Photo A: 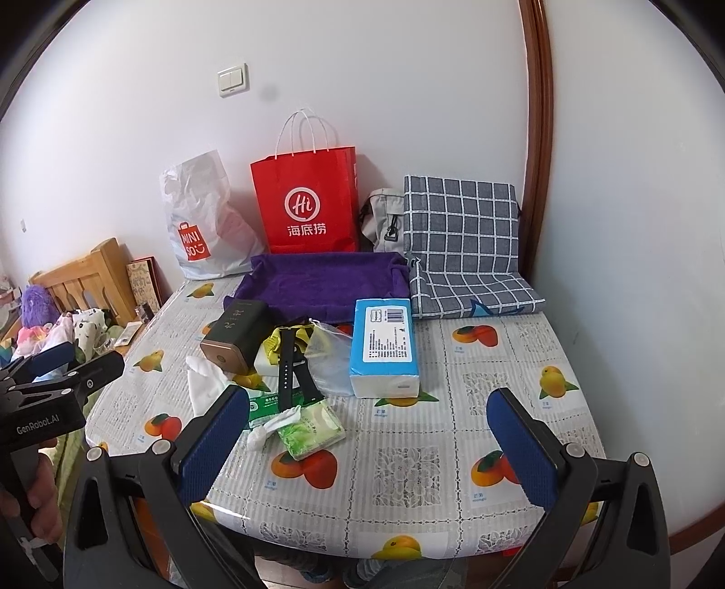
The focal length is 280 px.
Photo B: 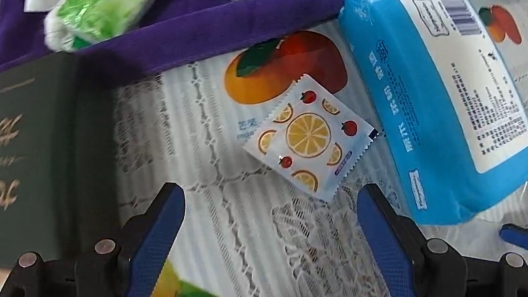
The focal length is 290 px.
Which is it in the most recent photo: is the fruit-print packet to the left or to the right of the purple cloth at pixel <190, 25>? Right.
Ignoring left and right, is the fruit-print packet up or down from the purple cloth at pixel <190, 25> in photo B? Down.
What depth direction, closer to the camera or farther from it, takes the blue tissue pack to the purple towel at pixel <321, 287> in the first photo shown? Farther.
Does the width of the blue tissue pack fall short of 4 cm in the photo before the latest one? No.
